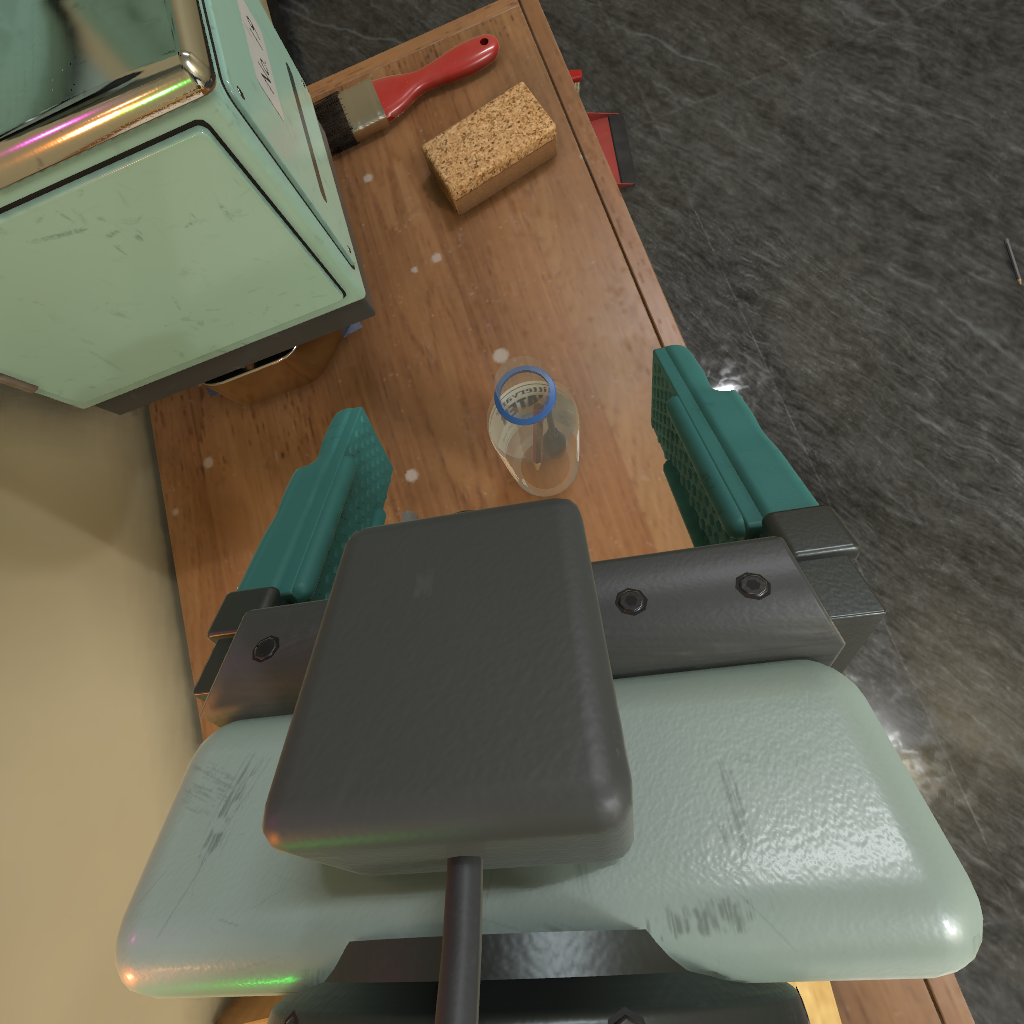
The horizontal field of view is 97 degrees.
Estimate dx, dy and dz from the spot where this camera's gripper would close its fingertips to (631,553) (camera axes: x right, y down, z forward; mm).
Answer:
(96, 67, 205)

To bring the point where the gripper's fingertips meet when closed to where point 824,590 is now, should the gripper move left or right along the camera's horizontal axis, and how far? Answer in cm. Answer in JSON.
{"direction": "right", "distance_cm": 5.2}

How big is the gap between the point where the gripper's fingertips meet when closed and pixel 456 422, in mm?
253

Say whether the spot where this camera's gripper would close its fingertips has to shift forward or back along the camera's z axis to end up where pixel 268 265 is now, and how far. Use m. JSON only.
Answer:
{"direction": "forward", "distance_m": 0.128}

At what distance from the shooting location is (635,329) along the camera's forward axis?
0.388 meters

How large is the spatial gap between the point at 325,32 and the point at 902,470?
7.404ft

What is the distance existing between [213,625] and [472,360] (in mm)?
352

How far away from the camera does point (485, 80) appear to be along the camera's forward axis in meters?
0.450

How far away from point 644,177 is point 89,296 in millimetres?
1459

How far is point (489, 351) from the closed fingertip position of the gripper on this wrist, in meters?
0.274

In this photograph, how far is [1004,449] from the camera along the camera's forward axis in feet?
3.441

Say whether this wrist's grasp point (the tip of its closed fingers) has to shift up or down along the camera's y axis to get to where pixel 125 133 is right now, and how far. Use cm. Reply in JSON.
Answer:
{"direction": "up", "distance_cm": 13.3}

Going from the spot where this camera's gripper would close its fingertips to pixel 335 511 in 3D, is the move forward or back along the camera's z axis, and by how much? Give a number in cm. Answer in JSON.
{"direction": "back", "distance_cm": 3.7}

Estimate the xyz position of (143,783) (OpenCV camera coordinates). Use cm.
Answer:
(-27.8, 20.5, 34.0)

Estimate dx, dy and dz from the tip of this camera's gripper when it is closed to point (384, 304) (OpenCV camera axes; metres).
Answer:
(-0.121, -0.164, 0.273)

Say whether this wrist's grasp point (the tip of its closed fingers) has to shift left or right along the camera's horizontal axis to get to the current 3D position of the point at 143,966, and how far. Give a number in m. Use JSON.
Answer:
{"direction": "left", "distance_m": 0.040}

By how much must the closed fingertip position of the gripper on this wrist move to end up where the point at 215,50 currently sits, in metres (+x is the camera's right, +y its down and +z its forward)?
(-0.139, -0.184, 0.058)

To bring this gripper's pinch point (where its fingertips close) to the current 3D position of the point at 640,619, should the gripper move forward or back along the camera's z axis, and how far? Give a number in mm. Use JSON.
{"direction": "back", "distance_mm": 88}

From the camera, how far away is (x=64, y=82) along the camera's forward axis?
0.623ft

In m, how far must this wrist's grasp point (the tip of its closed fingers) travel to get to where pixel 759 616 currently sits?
0.109
